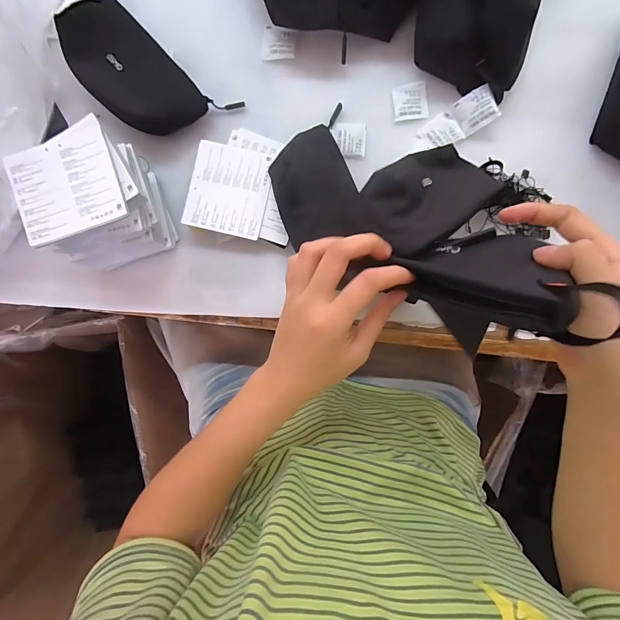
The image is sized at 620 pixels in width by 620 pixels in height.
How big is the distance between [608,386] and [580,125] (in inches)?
12.78

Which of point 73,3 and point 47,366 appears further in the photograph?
point 47,366

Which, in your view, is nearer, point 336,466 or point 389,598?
point 389,598

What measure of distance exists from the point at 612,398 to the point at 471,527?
0.509 ft

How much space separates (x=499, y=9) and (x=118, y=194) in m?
0.41

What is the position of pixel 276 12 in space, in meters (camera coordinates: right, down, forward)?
(-0.037, -0.328, 0.397)

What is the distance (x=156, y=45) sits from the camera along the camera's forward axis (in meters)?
0.41

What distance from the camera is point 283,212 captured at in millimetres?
371

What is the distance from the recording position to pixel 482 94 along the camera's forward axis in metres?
0.39

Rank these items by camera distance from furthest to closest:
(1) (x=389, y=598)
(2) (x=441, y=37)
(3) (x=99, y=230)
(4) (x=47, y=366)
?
(4) (x=47, y=366) → (2) (x=441, y=37) → (3) (x=99, y=230) → (1) (x=389, y=598)

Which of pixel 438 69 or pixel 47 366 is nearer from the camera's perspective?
pixel 438 69

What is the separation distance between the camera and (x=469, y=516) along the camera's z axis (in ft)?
1.00

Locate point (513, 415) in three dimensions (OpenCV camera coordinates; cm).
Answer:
(32.8, 17.2, 55.4)

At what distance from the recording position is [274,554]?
222 millimetres

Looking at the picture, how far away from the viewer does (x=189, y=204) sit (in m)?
0.40

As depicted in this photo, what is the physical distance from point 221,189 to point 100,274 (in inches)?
7.54

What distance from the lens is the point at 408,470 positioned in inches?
12.16

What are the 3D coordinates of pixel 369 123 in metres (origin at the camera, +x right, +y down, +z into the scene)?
(0.069, -0.215, 0.413)

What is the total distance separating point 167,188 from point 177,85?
113 mm

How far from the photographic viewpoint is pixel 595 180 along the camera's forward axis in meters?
0.40

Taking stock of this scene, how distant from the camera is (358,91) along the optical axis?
1.363 feet

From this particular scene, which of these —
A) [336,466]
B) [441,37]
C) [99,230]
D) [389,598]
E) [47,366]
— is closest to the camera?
[389,598]

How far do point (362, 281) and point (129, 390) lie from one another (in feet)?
1.73
